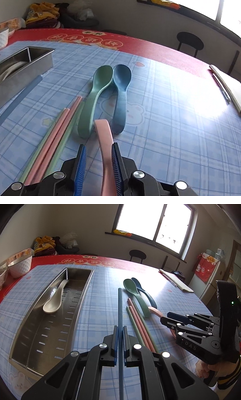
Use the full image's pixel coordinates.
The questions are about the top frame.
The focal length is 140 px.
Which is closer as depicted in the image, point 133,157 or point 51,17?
point 133,157

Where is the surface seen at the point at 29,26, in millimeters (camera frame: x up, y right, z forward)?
(484, -544, 659)

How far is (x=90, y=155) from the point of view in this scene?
13.8 centimetres

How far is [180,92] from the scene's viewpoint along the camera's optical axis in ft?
0.88

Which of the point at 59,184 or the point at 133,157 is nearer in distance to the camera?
the point at 59,184

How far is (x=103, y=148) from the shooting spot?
5.03 inches

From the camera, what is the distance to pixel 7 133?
0.13 meters

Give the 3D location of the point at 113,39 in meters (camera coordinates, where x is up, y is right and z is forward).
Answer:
(0.212, -0.020, 0.475)

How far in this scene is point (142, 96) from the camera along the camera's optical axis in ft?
0.77

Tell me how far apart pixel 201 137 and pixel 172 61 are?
0.28 meters

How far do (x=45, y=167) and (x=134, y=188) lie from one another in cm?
9.7

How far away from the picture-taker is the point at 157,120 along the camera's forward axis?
197 mm

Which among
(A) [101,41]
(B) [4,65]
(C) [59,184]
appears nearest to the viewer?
(C) [59,184]

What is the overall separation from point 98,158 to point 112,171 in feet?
0.10

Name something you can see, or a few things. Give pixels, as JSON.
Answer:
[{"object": "pink spoon", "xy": [111, 182]}]

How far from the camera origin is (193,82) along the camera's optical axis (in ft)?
1.06

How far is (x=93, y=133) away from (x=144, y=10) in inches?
47.16

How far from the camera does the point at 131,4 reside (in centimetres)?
100.7
